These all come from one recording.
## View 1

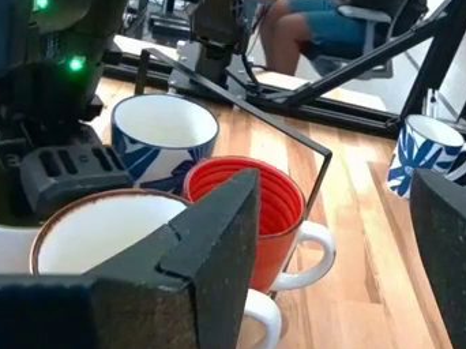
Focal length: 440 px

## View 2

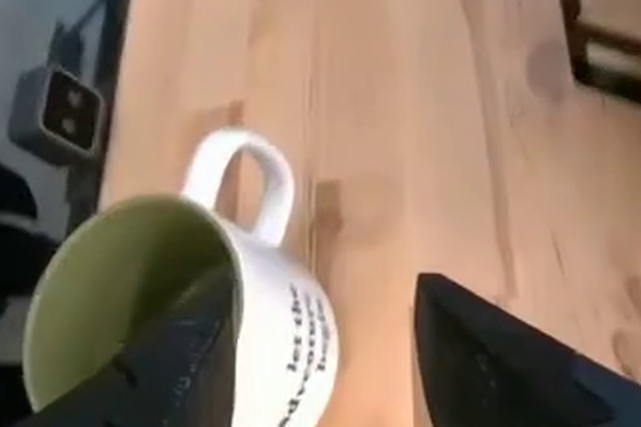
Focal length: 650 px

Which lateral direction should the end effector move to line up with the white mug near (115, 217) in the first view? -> left
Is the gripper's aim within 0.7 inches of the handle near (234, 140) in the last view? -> no
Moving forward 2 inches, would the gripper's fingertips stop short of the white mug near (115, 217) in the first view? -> yes
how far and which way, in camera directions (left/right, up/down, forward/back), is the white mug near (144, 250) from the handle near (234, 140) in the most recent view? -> 1.5 inches left, then 1.8 inches down, then 0.7 inches forward
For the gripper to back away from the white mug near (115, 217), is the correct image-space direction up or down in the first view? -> up
